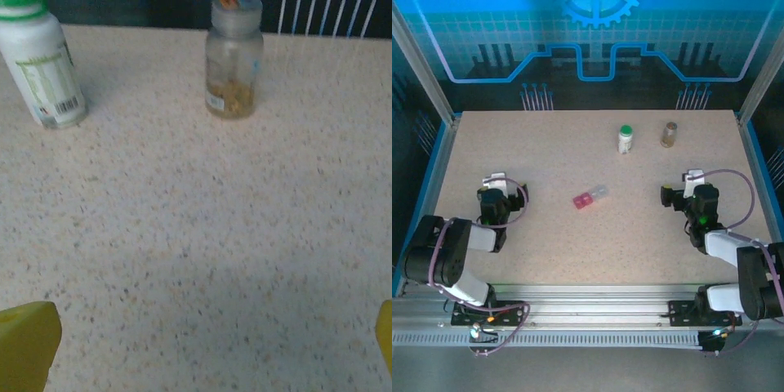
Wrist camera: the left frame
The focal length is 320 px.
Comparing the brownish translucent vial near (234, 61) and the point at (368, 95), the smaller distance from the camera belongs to the brownish translucent vial near (234, 61).
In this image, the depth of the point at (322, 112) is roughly 31.2 centimetres.
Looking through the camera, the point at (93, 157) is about 27.7 centimetres away.
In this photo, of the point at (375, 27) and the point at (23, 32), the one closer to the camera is the point at (23, 32).
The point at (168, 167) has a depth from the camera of 26.7 centimetres.
